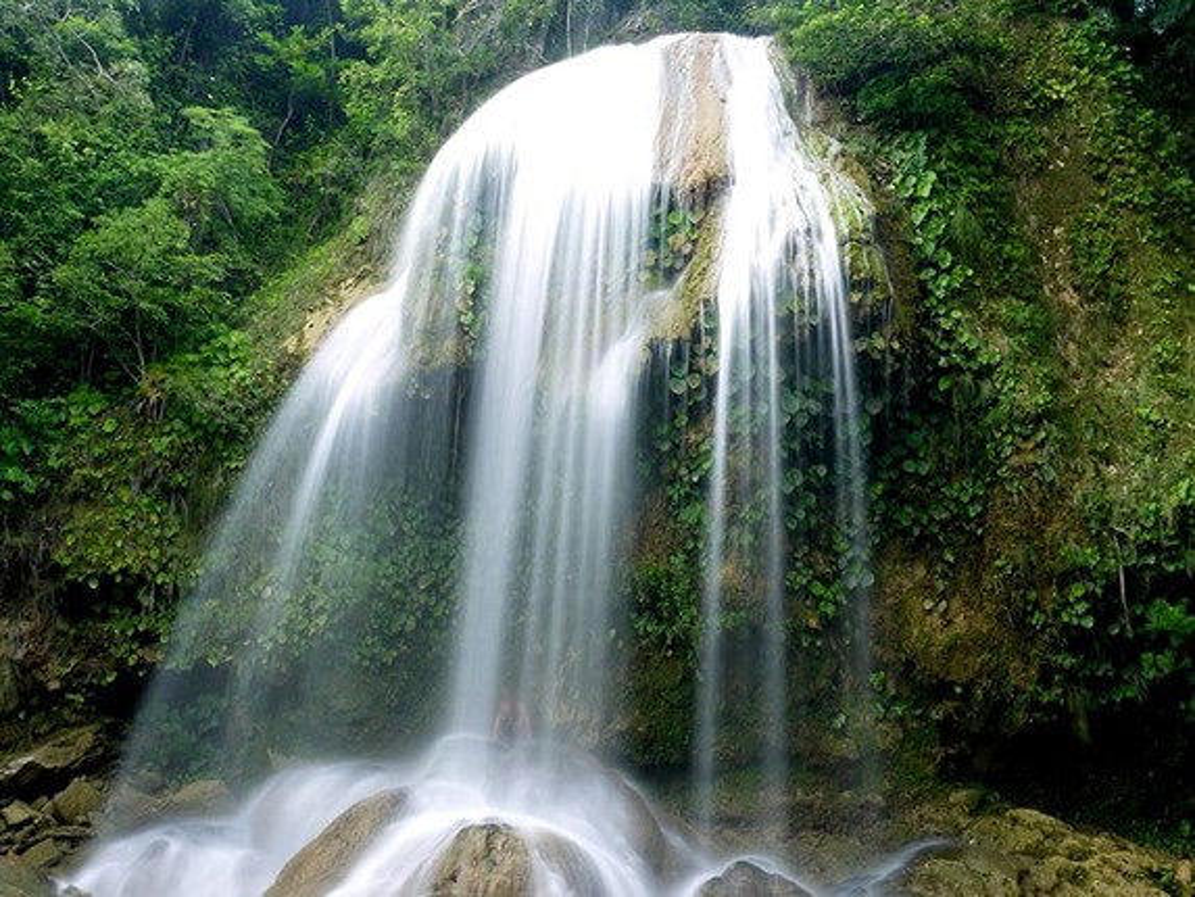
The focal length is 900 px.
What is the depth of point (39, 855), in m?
6.465
